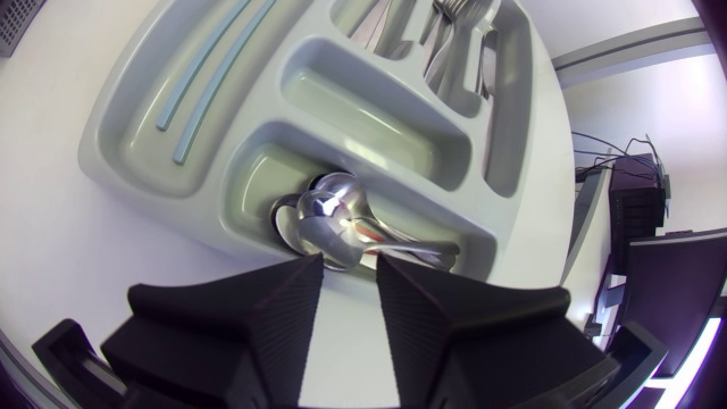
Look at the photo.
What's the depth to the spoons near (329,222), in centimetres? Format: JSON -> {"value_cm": 12.3}
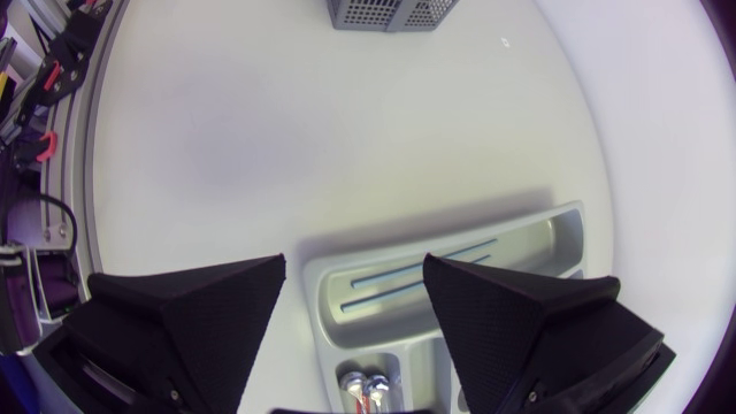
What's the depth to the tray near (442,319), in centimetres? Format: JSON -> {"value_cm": 8.4}
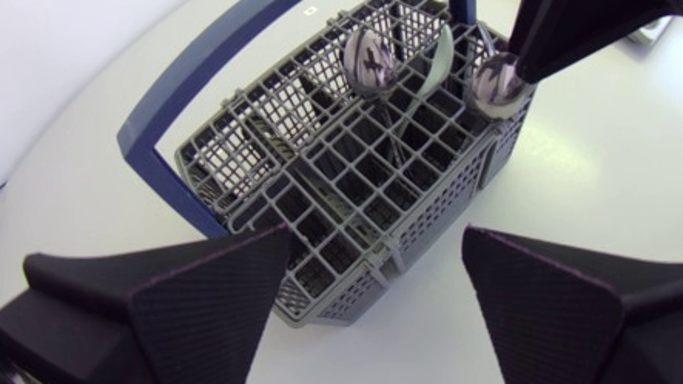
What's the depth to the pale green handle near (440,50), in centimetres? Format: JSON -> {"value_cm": 17.2}
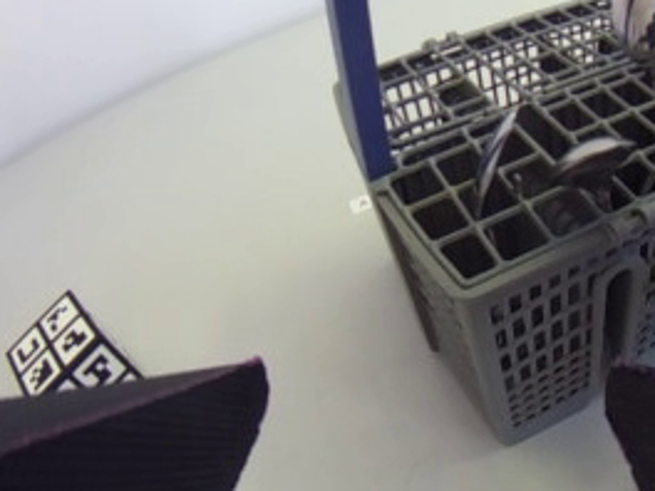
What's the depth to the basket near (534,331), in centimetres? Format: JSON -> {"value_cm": 17.4}
